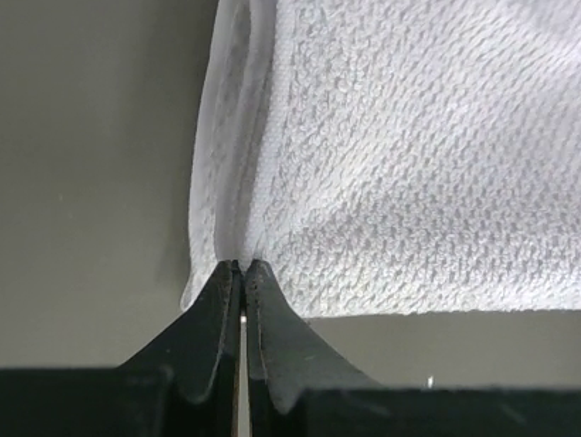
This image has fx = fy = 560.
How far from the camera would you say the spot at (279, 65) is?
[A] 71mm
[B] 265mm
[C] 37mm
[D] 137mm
D
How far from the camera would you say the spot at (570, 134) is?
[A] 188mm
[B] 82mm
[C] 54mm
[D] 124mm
A
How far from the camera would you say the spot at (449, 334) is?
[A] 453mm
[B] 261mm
B
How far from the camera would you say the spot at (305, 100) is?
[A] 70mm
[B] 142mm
B
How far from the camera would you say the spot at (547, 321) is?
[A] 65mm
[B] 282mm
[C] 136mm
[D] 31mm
B
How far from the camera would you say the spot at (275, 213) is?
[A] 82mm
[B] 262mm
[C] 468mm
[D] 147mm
D
